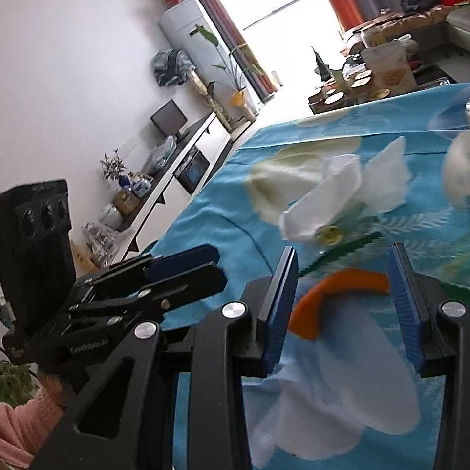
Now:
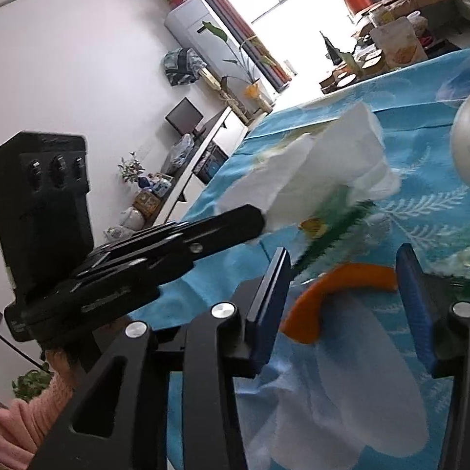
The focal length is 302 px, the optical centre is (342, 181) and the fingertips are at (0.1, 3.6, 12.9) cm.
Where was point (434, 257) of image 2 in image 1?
[423, 267]
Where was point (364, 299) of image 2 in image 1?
[360, 300]
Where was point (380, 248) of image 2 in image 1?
[375, 257]
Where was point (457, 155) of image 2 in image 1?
[447, 182]
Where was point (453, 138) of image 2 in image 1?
[445, 168]
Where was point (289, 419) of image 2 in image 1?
[292, 408]
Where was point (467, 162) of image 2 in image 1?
[455, 188]
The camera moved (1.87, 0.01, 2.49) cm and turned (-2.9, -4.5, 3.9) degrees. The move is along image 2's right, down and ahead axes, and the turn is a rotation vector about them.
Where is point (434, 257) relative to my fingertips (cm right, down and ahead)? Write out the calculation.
In image 1: (423, 267)
Lens distortion: small
Corrected for the turn = (423, 267) rotated by (2.9, 4.5, -3.9) degrees = (453, 246)
Shift in x = 453 - 434 = 19 px
Pixels from centre = 453 - 342 = 111 px
Depth = (focal length * move right - pixels from centre * move ahead) / shift = (302 * 1.87 - 111 * 2.49) / 19 = (564.74 - 276.39) / 19 = 288.35 / 19 = 15.2 cm
Right of the camera ~ 4.9 cm
Down from the camera ~ 4.0 cm
Offset = (right, down, depth) - fingertips = (4.9, 4.0, 15.2) - (0.1, 3.6, 12.9) = (4.8, 0.4, 2.3) cm
Between the fingers? no
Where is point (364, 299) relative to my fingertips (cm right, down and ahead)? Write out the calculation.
In image 1: (360, 300)
Lens distortion: small
Corrected for the turn = (360, 300) rotated by (2.9, 4.5, -3.9) degrees = (391, 281)
Shift in x = 391 - 364 = 27 px
Pixels from centre = 391 - 342 = 49 px
Depth = (focal length * move right - pixels from centre * move ahead) / shift = (302 * 1.87 - 49 * 2.49) / 27 = (564.74 - 122.01) / 27 = 442.73 / 27 = 16.4 cm
Right of the camera ~ 1.2 cm
Down from the camera ~ 6.7 cm
Offset = (right, down, depth) - fingertips = (1.2, 6.7, 16.4) - (0.1, 3.6, 12.9) = (1.1, 3.1, 3.5) cm
Between the fingers? no
